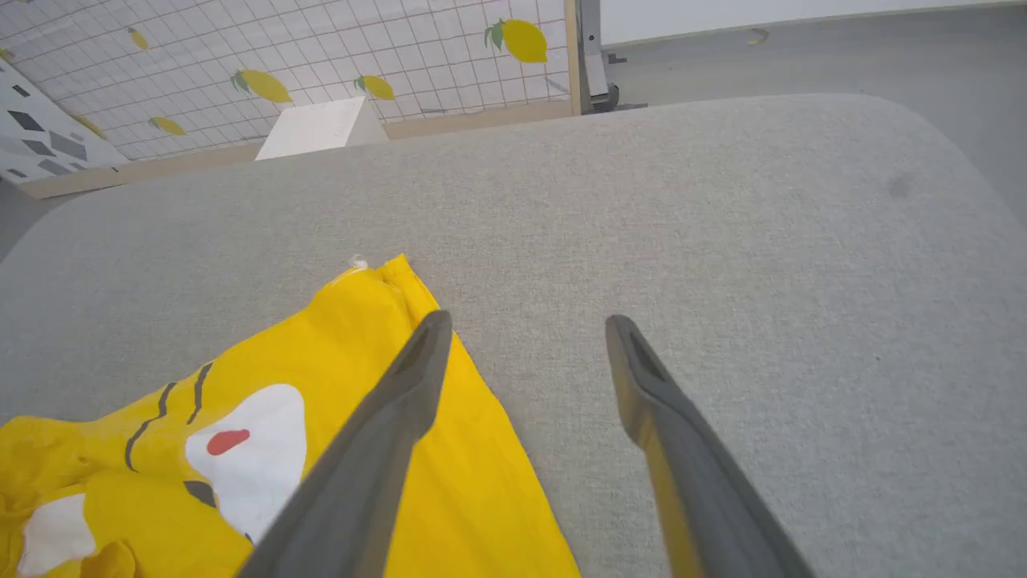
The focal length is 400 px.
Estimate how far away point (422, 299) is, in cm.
29.1
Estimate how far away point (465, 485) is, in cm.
21.7
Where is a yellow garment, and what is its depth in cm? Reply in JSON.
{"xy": [144, 490], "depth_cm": 25.6}
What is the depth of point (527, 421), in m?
0.240
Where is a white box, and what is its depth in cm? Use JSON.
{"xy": [330, 125], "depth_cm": 87.5}
